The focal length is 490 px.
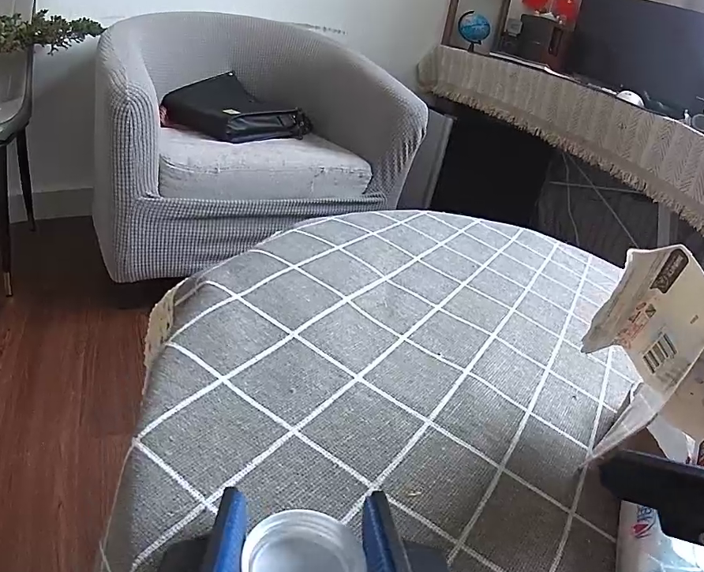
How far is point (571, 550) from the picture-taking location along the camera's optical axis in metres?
0.133

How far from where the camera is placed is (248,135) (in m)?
1.069

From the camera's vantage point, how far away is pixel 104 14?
1.126 meters

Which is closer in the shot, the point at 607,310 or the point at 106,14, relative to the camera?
the point at 607,310

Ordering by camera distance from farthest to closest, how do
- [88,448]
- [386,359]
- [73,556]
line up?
[88,448]
[73,556]
[386,359]

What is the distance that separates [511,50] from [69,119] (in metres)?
1.501

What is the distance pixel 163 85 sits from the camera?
1163mm

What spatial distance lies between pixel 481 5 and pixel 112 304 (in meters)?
1.561

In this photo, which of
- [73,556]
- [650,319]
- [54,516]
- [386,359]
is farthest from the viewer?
[54,516]

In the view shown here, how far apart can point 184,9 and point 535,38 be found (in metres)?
1.173

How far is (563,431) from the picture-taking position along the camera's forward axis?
7.30 inches

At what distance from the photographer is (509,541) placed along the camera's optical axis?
132mm

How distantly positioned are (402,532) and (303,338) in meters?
0.092

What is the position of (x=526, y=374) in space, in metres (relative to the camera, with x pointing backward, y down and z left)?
(-0.215, 0.039, -0.083)

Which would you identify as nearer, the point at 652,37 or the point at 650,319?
the point at 650,319

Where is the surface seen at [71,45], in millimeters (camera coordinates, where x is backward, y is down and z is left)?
(-1097, -735, 755)

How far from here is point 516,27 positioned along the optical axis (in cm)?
156.1

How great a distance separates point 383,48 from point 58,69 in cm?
102.7

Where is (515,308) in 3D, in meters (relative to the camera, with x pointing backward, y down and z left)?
(-0.271, 0.010, -0.095)

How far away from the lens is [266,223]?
3.335 feet

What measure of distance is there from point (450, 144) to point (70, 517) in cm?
141.8

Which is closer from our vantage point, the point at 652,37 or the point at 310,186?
the point at 310,186

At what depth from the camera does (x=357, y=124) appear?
1134 mm
